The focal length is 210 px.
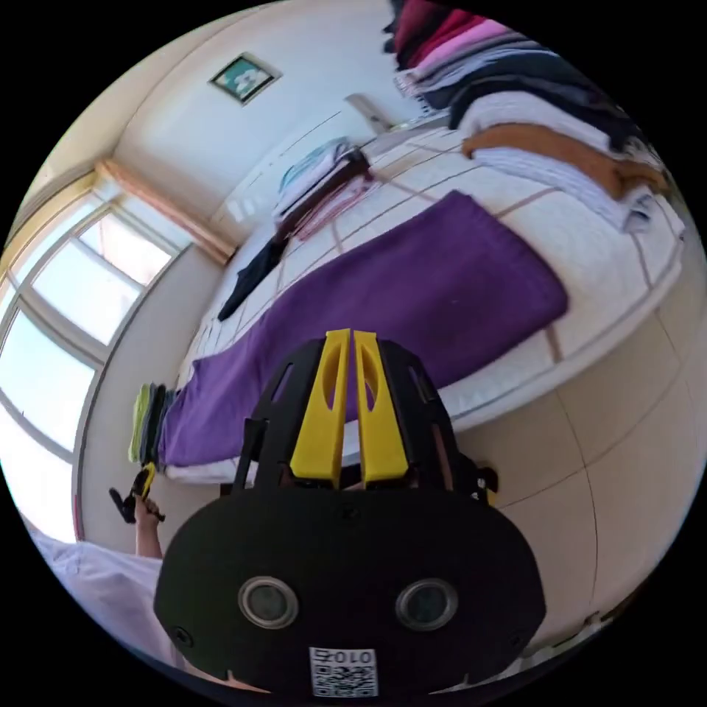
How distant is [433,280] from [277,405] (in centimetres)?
15.2

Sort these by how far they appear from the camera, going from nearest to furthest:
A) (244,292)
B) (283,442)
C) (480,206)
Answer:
(283,442) < (480,206) < (244,292)

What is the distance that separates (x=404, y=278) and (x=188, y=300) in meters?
1.64

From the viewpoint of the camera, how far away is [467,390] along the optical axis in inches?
6.55

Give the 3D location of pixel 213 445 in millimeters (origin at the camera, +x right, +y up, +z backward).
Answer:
(-238, -148, -295)

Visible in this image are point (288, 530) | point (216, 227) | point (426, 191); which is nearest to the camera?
point (288, 530)

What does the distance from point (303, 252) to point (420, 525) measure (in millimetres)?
501

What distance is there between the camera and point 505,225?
0.434ft

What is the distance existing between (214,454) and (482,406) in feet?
1.34

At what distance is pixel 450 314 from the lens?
0.473 feet

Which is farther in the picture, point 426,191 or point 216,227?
point 216,227

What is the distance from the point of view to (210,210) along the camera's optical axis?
4.514 feet

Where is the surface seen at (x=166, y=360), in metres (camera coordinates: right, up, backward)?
(-1.095, -0.004, -0.938)

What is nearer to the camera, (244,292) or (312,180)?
(312,180)

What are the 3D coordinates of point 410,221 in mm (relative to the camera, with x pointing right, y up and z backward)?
(67, 156, -197)

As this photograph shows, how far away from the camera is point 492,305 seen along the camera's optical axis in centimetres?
12.8

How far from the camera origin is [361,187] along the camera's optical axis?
14.93 inches

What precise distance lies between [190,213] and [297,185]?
5.887ft

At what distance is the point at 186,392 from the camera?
464mm

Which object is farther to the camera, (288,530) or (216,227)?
(216,227)

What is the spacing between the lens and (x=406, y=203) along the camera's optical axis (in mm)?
271

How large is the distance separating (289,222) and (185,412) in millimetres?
540

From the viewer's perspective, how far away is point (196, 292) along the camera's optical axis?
1270 mm
